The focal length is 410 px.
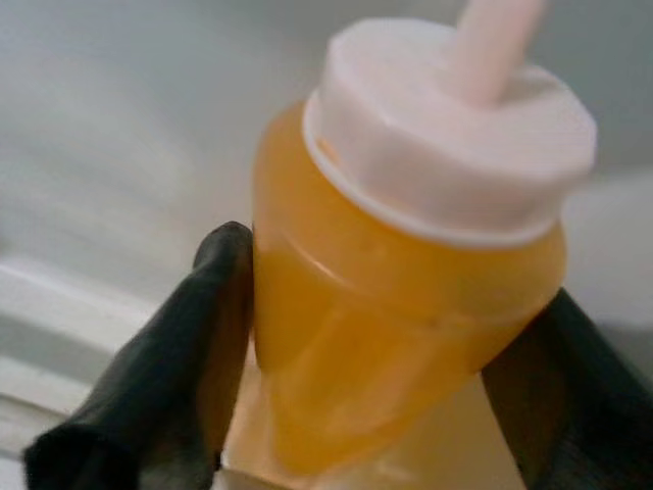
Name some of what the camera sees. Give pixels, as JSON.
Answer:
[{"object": "white nozzle cap", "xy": [449, 133]}]

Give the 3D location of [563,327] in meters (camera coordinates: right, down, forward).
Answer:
(0.036, 0.013, 0.062)

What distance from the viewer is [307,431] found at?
0.084 meters

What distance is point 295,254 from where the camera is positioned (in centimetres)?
6.0

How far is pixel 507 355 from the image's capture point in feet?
0.216

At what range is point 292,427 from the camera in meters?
0.085

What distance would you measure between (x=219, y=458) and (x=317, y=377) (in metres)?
0.022

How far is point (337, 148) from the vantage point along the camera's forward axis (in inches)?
2.38

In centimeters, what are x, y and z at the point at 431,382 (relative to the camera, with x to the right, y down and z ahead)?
(1.7, 2.3, 6.8)

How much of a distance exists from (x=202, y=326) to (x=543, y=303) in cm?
5.1

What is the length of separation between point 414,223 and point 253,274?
29mm

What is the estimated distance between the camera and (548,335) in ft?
0.204

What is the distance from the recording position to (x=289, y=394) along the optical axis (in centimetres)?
7.7

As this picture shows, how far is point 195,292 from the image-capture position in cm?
6.3

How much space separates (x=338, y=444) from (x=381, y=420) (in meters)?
0.016
